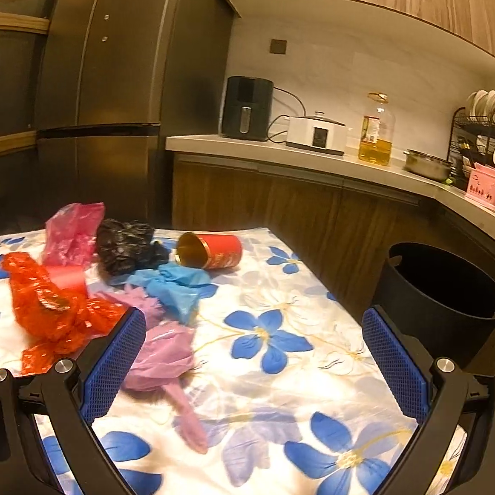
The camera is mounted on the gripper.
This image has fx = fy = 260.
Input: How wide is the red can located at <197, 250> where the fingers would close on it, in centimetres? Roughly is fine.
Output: 5 centimetres, roughly.
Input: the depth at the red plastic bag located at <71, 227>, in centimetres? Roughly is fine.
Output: Close to 31 centimetres.
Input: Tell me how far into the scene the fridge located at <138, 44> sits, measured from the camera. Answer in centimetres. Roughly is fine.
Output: Roughly 64 centimetres.
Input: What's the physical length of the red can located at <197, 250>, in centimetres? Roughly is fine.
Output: Roughly 10 centimetres at its longest.
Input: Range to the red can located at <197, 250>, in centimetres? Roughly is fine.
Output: Maybe 39 centimetres.
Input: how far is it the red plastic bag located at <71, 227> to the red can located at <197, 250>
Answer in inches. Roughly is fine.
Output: Around 8 inches, point to point.
